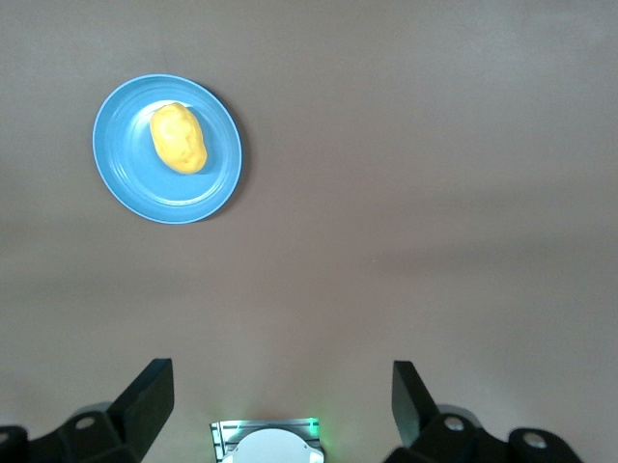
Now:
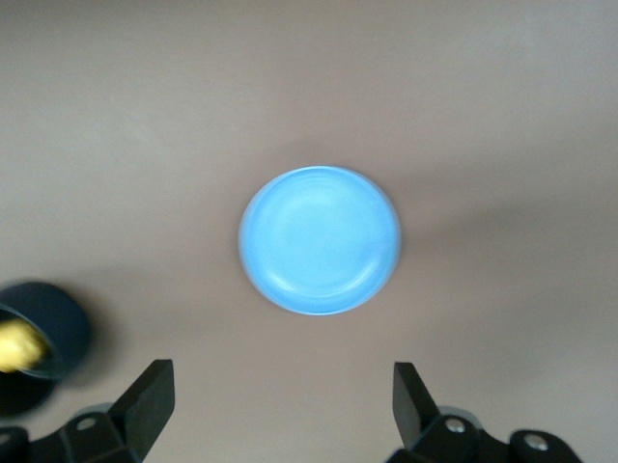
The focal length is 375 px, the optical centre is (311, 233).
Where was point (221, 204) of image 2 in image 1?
[81, 101]
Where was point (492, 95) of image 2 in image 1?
[351, 41]
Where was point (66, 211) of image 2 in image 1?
out of view
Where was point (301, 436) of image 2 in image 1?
[147, 343]
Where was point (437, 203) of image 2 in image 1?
[290, 137]
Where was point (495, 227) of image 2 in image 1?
[342, 170]
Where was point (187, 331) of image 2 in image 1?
[42, 224]
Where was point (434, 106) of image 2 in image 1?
[294, 41]
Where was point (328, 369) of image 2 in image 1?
[176, 283]
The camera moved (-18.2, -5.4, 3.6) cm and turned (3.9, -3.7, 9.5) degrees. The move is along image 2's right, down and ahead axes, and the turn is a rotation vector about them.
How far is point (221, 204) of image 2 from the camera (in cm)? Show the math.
In image 1: (81, 101)
Lens distortion: small
Without the rotation = (81, 101) rotated by (-3.9, 3.7, -9.5) degrees = (101, 169)
Parallax in x = 101 - 221 = -120 px
Pixels from centre = 101 - 311 = -210 px
Depth = (focal length * move right - pixels from centre * move ahead) / parallax = (375 * (-18.2) - (-210) * 3.6) / (-120) = (-6825 - (-756)) / (-120) = -6069 / (-120) = 50.6 cm
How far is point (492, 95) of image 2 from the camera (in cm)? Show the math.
In image 1: (351, 41)
Lens distortion: small
Without the rotation = (351, 41) rotated by (-3.9, 3.7, -9.5) degrees = (344, 65)
Parallax in x = 344 - 492 = -148 px
Pixels from centre = 344 - 311 = 33 px
Depth = (focal length * move right - pixels from centre * move ahead) / parallax = (375 * (-18.2) - 33 * 3.6) / (-148) = (-6825 - 118.8) / (-148) = -6943.8 / (-148) = 46.9 cm
